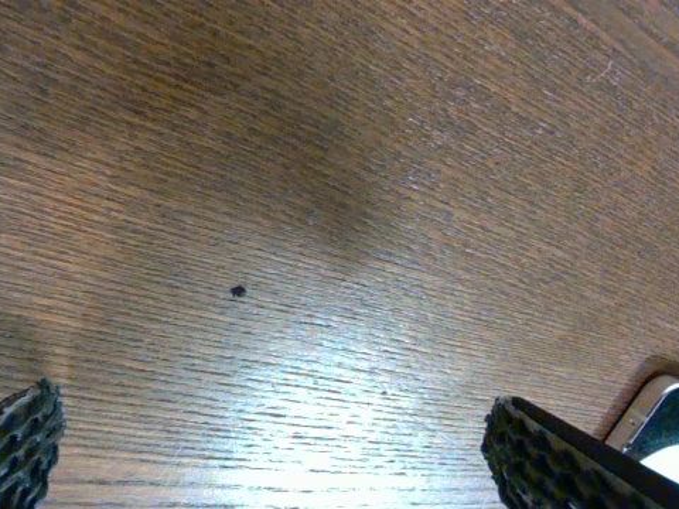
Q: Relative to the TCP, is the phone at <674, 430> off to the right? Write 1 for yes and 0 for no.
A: 1
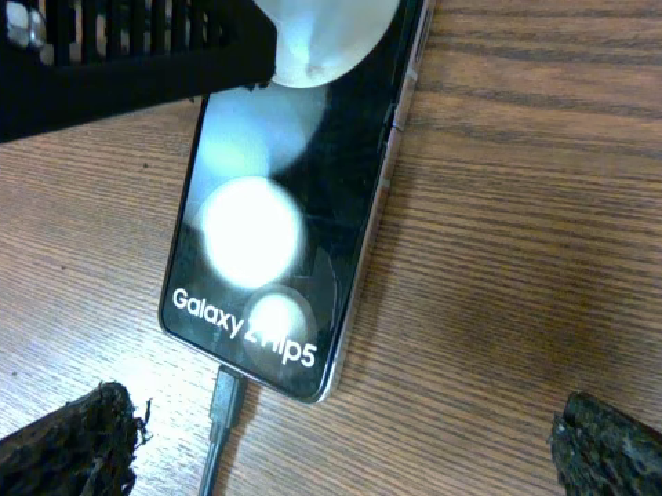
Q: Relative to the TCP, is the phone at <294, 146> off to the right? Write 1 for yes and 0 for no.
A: 0
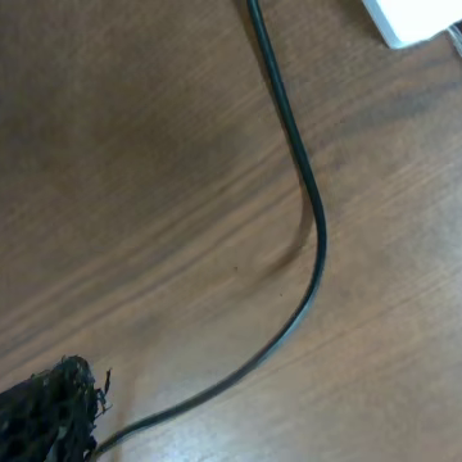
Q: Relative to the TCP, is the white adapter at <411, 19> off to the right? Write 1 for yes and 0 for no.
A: 1
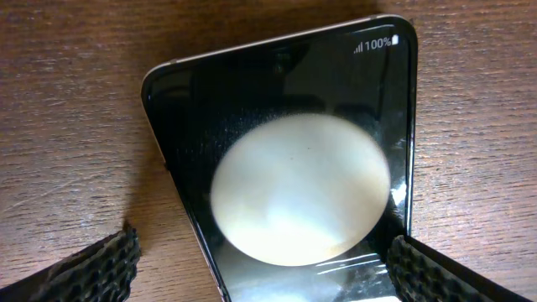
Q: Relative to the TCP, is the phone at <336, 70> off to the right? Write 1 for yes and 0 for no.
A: 1
